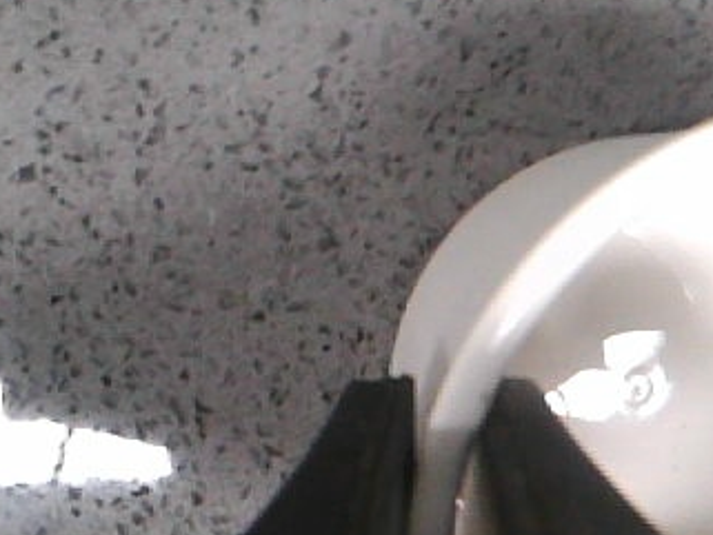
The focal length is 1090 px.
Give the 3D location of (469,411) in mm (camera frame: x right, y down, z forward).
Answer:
(11, 14, 107)

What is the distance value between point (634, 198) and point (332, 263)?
8.8 centimetres

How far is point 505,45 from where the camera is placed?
186 millimetres

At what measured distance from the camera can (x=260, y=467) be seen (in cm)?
18.8

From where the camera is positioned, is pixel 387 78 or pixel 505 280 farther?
pixel 387 78

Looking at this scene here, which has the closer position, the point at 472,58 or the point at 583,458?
the point at 583,458

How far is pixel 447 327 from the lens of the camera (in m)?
0.11

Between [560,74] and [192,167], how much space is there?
6.5 centimetres

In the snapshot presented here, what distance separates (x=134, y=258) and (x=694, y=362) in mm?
96

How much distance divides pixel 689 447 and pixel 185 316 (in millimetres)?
89

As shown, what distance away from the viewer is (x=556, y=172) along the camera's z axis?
18.1 centimetres

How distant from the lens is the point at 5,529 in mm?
186

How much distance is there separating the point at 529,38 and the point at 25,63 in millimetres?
84

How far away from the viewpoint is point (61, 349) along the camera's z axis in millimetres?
184

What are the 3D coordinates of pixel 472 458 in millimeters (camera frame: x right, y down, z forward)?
(12, 19, 110)

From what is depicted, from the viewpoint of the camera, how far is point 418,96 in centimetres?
18.5

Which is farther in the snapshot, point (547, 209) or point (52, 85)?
point (52, 85)

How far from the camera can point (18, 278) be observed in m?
0.18

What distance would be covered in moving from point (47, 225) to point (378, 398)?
0.09 meters

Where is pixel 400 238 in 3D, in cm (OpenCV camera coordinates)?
(0.8, -0.5, 18.7)

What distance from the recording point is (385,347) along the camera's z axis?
0.617 ft
